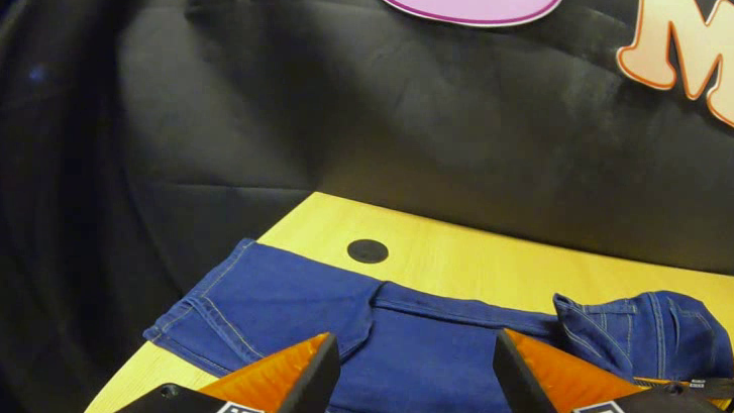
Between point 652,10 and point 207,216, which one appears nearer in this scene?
point 652,10

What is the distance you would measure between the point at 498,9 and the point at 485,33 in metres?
0.042

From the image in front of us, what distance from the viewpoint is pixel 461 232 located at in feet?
1.599

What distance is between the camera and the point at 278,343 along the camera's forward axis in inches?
10.27

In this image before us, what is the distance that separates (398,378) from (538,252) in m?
0.335

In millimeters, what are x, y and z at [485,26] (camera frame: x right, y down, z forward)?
(135, -254, 321)

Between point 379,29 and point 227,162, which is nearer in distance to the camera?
point 379,29

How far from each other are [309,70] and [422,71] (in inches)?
6.45

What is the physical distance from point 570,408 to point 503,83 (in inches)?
15.83

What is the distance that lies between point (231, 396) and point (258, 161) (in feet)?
1.587

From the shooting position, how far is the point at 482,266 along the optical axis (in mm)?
415

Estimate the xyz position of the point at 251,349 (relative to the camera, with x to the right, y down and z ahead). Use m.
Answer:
(-0.107, 0.141, 0.248)

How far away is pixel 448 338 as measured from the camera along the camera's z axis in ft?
0.930

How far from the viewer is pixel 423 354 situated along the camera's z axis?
0.862ft

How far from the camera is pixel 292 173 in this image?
0.527m

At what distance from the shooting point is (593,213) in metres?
0.409

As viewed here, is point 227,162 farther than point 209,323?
Yes

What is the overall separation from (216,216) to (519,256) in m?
0.534

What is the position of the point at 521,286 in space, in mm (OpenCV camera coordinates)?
(200, 121, 377)

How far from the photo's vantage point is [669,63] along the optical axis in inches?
9.46

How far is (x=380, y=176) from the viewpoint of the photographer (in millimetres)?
496
